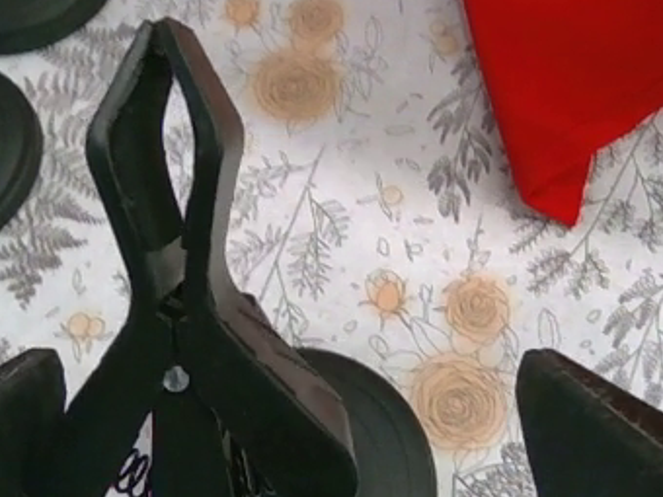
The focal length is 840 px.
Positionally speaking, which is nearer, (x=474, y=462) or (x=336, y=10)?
(x=474, y=462)

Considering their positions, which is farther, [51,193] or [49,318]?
[51,193]

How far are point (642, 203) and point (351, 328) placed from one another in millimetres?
141

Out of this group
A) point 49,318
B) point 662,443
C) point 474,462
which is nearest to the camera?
point 662,443

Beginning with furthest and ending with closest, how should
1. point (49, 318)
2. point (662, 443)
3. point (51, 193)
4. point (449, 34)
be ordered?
point (449, 34), point (51, 193), point (49, 318), point (662, 443)

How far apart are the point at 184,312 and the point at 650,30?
350 mm

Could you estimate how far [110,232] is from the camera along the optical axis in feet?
1.248

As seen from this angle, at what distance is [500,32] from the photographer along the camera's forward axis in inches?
16.07

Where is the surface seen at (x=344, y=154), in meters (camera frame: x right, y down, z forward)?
(0.006, -0.044, 0.392)

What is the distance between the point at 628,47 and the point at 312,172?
16.3 centimetres

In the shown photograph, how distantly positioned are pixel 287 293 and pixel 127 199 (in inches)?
9.48

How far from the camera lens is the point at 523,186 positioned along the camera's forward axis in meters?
0.371

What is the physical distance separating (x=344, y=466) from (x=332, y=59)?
0.314 meters

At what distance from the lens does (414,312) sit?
0.358 meters

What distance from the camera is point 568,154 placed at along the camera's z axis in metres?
0.379

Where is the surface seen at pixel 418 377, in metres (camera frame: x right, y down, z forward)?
(0.035, 0.053, 0.346)

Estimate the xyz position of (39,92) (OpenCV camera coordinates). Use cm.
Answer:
(-14.6, -7.8, 41.5)

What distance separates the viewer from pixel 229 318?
129 mm

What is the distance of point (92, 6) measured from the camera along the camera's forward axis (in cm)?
42.8

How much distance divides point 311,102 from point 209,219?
286 mm

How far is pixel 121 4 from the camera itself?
0.436 metres

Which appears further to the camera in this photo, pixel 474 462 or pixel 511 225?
pixel 511 225

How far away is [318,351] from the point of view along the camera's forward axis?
1.141 ft
